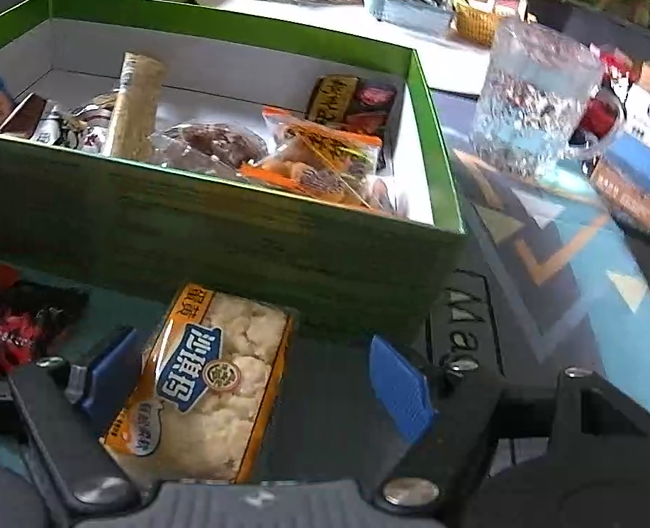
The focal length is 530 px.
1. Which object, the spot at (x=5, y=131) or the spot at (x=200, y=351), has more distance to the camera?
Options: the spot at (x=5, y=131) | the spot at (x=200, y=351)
the spot at (x=5, y=131)
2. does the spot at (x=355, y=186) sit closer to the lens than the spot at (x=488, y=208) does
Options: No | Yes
Yes
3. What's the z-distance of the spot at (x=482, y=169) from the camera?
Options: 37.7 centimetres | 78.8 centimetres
37.7 centimetres
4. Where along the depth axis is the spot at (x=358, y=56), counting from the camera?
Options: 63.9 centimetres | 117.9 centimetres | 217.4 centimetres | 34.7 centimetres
34.7 centimetres
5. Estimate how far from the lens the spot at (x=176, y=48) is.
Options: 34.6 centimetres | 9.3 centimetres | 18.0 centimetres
34.6 centimetres
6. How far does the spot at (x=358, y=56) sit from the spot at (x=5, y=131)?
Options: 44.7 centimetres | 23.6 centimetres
23.6 centimetres
